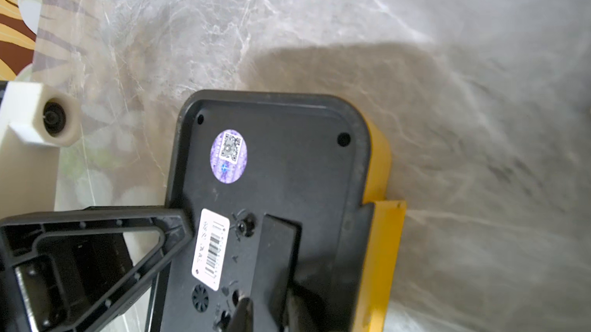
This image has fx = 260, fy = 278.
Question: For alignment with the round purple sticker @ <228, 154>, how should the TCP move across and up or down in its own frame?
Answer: left: 1.9cm / up: 3.7cm

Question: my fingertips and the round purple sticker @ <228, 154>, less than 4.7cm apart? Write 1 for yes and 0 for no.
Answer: 0

